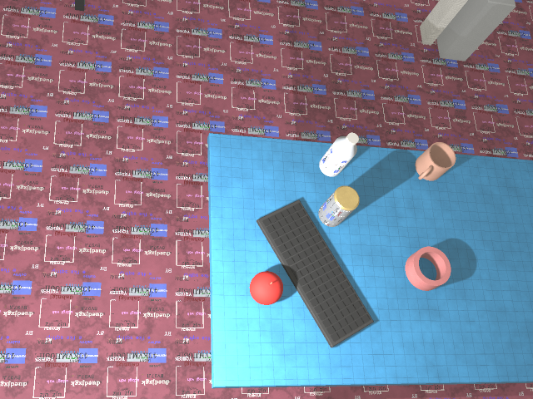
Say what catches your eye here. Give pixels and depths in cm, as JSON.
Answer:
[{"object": "can", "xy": [339, 206], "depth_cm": 160.9}, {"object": "keyboard", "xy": [315, 273], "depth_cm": 163.7}]

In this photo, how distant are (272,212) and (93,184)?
102.1 centimetres

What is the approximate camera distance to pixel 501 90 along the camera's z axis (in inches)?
125.10

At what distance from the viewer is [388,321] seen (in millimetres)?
1657

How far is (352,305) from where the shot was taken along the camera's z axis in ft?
5.347

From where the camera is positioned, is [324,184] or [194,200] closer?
[324,184]

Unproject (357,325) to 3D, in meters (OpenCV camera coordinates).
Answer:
(0.221, 0.305, 1.615)

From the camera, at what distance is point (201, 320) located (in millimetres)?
2367

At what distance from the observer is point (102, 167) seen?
2491mm

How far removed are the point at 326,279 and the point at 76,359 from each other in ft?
3.333

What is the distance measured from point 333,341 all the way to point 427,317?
273 mm

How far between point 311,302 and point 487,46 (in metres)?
2.168

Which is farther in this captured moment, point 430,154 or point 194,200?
point 194,200

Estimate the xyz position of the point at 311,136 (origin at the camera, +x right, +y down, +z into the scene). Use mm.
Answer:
(190, -263, 2790)

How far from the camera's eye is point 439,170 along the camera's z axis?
1.798m

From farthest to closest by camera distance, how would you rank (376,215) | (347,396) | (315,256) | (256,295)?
(347,396)
(376,215)
(315,256)
(256,295)

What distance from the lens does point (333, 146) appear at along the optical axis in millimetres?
1683

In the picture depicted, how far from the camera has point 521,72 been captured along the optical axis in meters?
3.257
